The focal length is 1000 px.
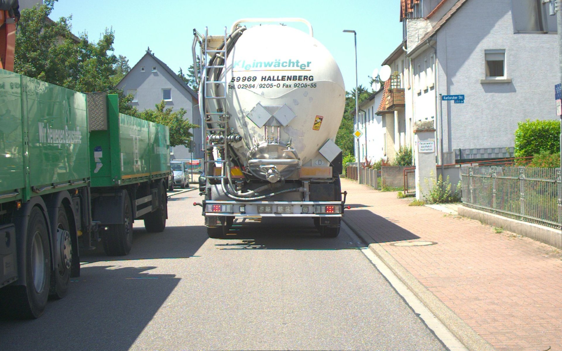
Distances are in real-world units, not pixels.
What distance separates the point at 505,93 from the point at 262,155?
30.6 m

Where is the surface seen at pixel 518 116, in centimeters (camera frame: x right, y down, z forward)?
(1069, -248, 4482)

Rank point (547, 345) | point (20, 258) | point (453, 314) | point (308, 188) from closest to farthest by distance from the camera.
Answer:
1. point (547, 345)
2. point (20, 258)
3. point (453, 314)
4. point (308, 188)

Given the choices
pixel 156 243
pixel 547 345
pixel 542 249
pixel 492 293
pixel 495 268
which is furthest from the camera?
pixel 156 243

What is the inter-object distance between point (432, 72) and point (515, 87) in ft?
19.3

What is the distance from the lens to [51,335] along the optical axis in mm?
8611

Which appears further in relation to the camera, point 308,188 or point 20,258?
point 308,188

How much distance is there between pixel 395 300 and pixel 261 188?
21.3 ft

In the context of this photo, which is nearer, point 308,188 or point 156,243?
point 308,188

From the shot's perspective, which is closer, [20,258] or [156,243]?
[20,258]

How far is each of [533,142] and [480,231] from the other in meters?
22.4

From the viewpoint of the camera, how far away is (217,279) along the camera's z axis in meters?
12.4

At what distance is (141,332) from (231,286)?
3.21 m

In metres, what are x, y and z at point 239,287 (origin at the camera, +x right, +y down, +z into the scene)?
(-0.46, 1.35, 11.77)

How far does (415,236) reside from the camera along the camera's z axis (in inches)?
706

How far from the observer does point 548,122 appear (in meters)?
40.2

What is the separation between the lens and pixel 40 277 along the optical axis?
9.37 metres

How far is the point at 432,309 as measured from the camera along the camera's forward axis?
397 inches

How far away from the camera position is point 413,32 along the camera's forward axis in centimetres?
6400

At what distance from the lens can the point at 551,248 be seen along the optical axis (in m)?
15.1

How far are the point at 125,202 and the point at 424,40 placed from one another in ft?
129

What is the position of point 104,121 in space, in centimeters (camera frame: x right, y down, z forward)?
(-226, -65, 1297)

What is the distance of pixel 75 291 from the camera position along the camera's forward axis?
1114 centimetres
